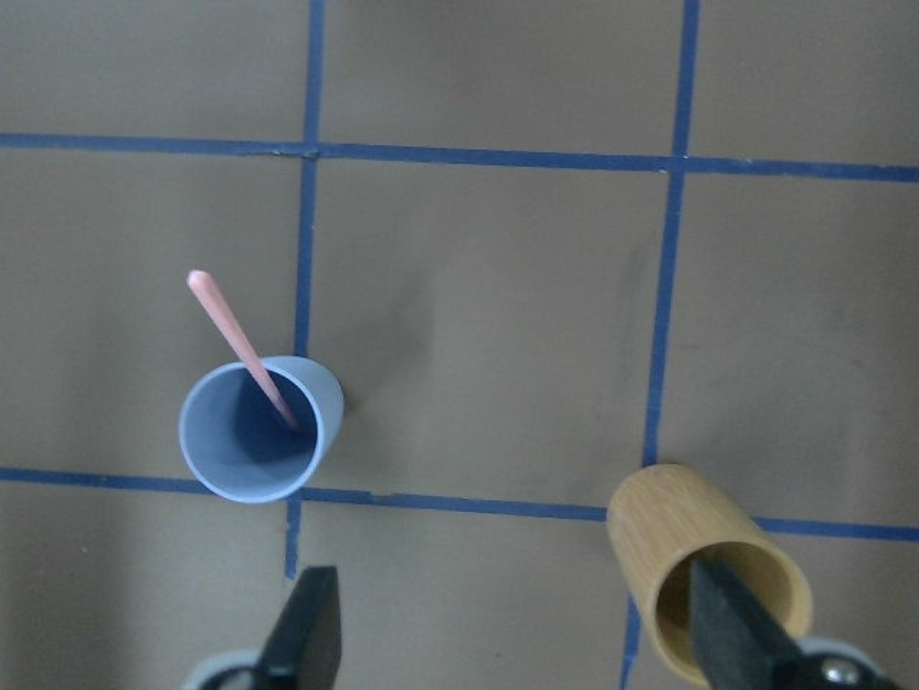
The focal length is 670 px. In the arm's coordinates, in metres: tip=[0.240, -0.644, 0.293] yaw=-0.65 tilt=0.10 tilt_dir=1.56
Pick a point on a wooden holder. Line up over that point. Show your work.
Wooden holder: pixel (668, 518)
Where the gripper would land: (507, 415)
Gap right in the image ≈ 0.087 m
Gap up in the image ≈ -0.047 m
Image right, in the arm's axes = (cos(yaw), sin(yaw)) = (cos(-0.65), sin(-0.65)) = (0.796, -0.605)
Image up, in the arm's axes = (-sin(yaw), cos(yaw)) = (0.605, 0.796)
Move = gap right × image right + gap up × image up = 0.087 × (0.796, -0.605) + (-0.047) × (0.605, 0.796) = (0.041, -0.090) m
Target = tip + move = (0.240, -0.644) + (0.041, -0.090) = (0.281, -0.734) m
Distance to move = √(0.041² + (-0.090)²) = 0.099 m
Lined up before moving (within 0.02 m)? 0.099 ≥ 0.02, so no
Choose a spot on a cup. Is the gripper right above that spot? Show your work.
Cup: pixel (240, 449)
Where the gripper would land: (507, 415)
Gap right in the image ≈ -0.165 m
Gap up in the image ≈ -0.011 m
Image right, in the arm's axes = (cos(yaw), sin(yaw)) = (cos(-0.65), sin(-0.65)) = (0.796, -0.605)
Image up, in the arm's axes = (-sin(yaw), cos(yaw)) = (0.605, 0.796)
Move = gap right × image right + gap up × image up = -0.165 × (0.796, -0.605) + (-0.011) × (0.605, 0.796) = (-0.138, 0.091) m
Target = tip + move = (0.240, -0.644) + (-0.138, 0.091) = (0.102, -0.553) m
Distance to move = √((-0.138)² + 0.091²) = 0.165 m
Lined up (within 0.02 m)? 0.165 ≥ 0.02, so no
